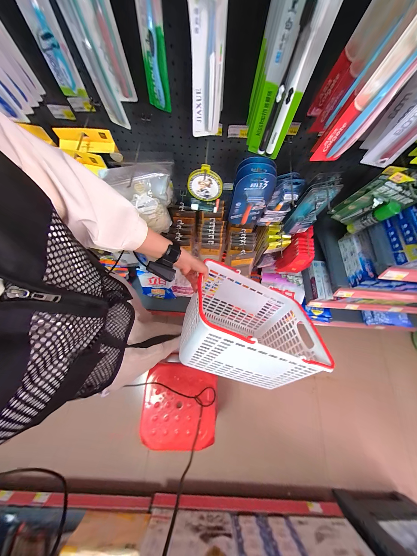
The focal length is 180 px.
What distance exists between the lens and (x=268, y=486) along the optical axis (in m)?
1.005

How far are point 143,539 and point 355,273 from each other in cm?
131.1

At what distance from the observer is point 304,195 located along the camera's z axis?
485 millimetres

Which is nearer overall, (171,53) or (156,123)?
(171,53)

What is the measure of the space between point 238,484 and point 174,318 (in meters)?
0.991

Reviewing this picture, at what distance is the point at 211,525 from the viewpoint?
0.769 m

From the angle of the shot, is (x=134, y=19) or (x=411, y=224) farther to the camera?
(x=411, y=224)

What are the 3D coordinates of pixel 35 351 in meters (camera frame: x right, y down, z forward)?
(-0.162, 0.069, 0.168)

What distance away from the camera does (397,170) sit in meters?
0.426

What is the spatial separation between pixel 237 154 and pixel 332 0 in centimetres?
38.1

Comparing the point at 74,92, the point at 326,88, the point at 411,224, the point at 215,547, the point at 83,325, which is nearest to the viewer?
the point at 83,325

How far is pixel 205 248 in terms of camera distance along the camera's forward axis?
2.419 ft

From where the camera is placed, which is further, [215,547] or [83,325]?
[215,547]

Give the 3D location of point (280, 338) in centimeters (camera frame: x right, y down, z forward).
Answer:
(28.3, 23.9, 70.3)

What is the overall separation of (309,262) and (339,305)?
1.125 feet

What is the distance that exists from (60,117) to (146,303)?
87.4 centimetres

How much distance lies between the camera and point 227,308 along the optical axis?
2.430 ft

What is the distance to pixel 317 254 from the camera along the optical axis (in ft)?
2.997

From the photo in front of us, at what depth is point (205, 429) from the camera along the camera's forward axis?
2.237ft

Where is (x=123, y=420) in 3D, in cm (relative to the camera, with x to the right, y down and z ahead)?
(-64.7, 108.1, 135.7)

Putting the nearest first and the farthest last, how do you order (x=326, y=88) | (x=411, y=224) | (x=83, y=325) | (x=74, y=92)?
(x=83, y=325) → (x=326, y=88) → (x=74, y=92) → (x=411, y=224)

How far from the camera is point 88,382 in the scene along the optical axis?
14.61 inches

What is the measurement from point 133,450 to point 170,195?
157.1cm
